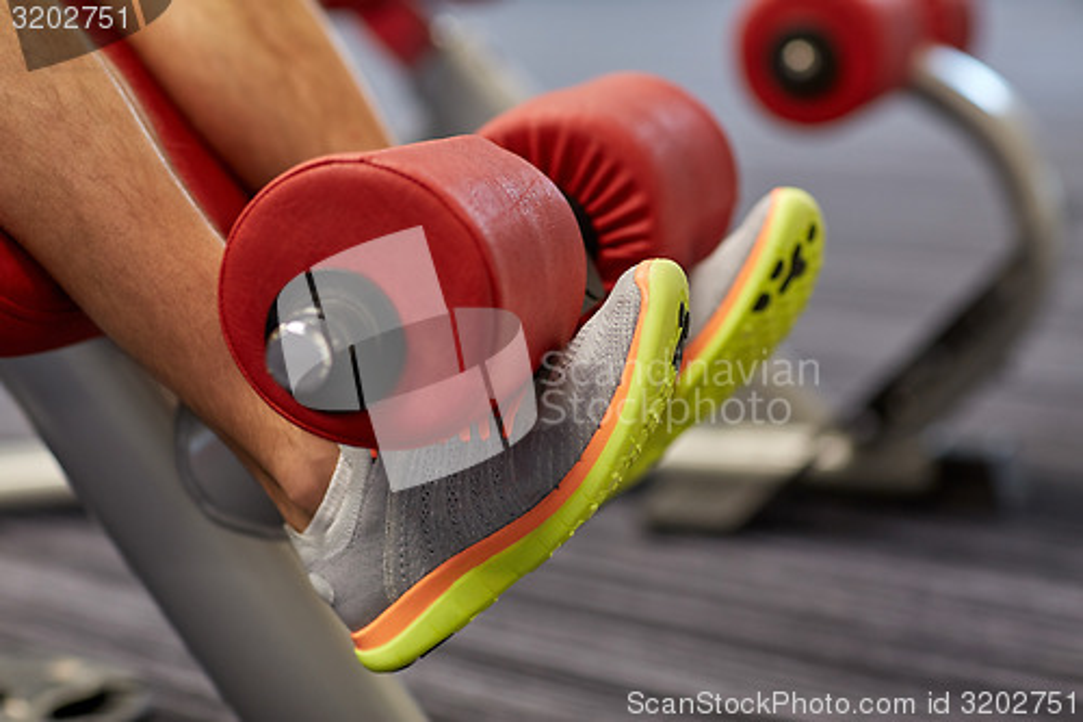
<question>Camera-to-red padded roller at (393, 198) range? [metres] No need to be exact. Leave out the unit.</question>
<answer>1.1</answer>
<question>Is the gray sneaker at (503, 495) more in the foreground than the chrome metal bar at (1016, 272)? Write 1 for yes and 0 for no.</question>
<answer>1</answer>
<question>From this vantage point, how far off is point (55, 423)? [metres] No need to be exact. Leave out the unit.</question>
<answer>1.4</answer>
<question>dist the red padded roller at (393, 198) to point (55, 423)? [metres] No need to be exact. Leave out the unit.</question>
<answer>0.4</answer>
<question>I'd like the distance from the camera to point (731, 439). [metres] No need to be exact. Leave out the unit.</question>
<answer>2.2</answer>
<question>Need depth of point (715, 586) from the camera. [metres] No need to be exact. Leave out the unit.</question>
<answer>2.0</answer>
